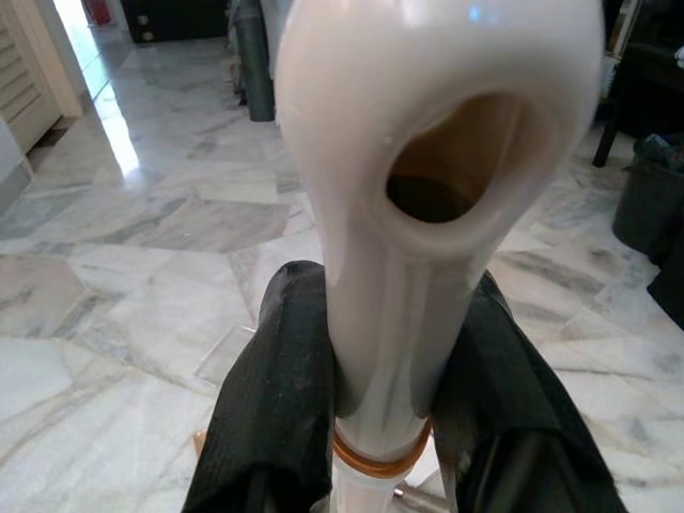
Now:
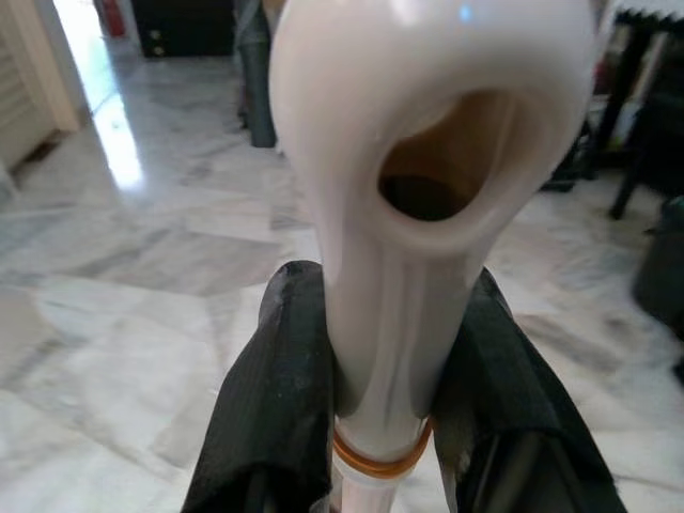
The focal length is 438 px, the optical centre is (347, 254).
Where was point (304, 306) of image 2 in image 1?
on the gripper
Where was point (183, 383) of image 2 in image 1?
[216, 323]
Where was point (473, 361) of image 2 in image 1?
on the gripper
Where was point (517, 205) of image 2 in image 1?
on the gripper
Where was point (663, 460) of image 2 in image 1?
[638, 357]
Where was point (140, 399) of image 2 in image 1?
[180, 338]
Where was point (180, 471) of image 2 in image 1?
hidden
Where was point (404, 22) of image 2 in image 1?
moved
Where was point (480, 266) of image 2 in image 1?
on the gripper
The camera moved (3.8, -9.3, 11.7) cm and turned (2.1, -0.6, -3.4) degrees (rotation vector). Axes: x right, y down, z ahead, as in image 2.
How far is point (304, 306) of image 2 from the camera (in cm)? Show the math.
In image 1: it moves with the camera, so can't triangulate
Depth ≈ 7.2 cm
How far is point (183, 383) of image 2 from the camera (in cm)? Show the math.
In image 1: (216, 323)
Lens distortion: small
Without the rotation = (216, 323) rotated by (-2.1, 0.6, 3.4) degrees = (216, 331)
Parallax in y = 331 − 383 = -52 px
Pixels from centre = 331 − 254 = 77 px
Depth = (focal length × move down − pixels from centre × move ahead) / parallax = (438 × (-9.3) − 77 × 11.7) / (-52) = (-4073.4 − 900.9) / (-52) = -4974.3 / (-52) = 95.7 cm
